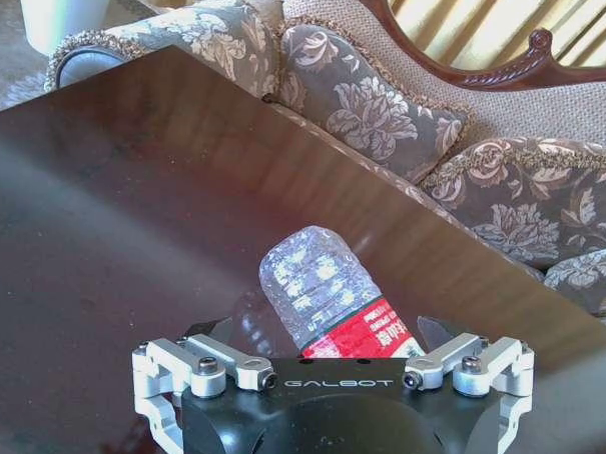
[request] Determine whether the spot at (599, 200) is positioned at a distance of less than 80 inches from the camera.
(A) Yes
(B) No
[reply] A
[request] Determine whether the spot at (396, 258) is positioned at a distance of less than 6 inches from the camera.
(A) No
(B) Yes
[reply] A
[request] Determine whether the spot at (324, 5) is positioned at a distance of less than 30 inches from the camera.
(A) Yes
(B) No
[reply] B
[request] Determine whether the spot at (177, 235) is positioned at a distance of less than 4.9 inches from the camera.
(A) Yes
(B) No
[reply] B
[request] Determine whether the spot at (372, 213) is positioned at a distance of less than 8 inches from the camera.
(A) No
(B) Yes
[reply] A
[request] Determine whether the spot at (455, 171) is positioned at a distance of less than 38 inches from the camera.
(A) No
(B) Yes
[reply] A
